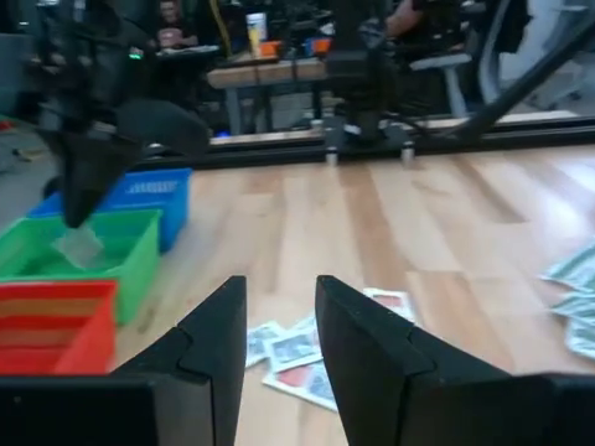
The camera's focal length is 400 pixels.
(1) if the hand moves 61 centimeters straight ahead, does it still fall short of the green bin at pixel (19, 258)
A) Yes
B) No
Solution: B) No
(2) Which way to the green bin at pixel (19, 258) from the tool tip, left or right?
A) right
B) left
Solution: B) left
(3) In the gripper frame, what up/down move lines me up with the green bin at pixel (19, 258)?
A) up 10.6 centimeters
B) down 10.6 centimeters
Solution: B) down 10.6 centimeters
